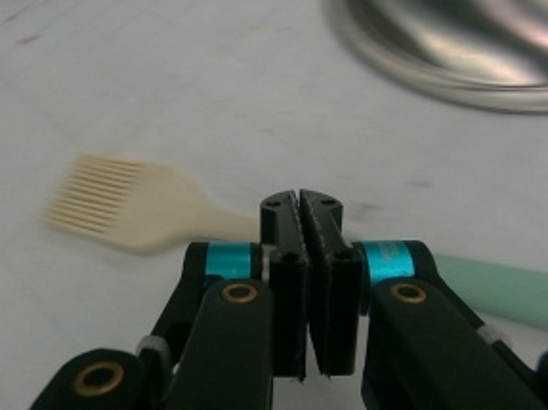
Question: which one closer to camera, the spot at 516,309 or the spot at 304,14? Tell me briefly.
Answer: Closer: the spot at 516,309

Question: dist the spot at 440,115 to the spot at 516,309 in mm? Tell me briefly.
Answer: The distance is about 69 mm.

Question: Less than 100 mm between the lens and the spot at 440,115? Answer yes or no.
Answer: No

Question: Is the spot at 443,94 more remote from the camera than the spot at 58,25? Answer yes or no.
Answer: No

Question: How far does the camera sit from the spot at 359,231 in mm? Tell me briefly.
Answer: It's about 128 mm away.

